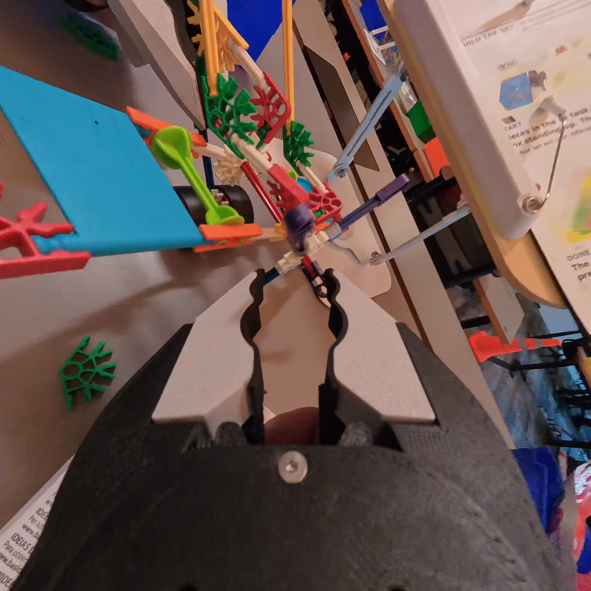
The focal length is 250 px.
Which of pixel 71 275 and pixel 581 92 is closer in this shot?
pixel 71 275

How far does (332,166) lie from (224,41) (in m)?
0.26

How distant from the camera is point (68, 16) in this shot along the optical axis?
194 millimetres

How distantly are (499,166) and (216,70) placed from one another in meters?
0.18

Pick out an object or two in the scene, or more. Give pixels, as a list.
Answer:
- dark blue rod [270,275]

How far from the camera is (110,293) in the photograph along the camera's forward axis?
156 millimetres

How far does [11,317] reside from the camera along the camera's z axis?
0.13m

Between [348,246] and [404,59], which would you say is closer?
[404,59]

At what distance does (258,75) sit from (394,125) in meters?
1.89

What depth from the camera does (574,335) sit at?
13.802ft

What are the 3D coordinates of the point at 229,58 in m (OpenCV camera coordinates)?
(-0.037, -0.133, 0.140)

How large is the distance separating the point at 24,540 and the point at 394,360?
0.524 feet

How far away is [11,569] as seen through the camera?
9.4 centimetres

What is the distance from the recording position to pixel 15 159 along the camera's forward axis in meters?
0.15

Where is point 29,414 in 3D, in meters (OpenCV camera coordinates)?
(-0.128, 0.057, 0.119)

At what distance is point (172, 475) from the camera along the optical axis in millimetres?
48

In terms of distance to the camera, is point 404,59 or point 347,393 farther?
point 404,59

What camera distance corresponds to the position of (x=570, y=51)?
7.22 inches
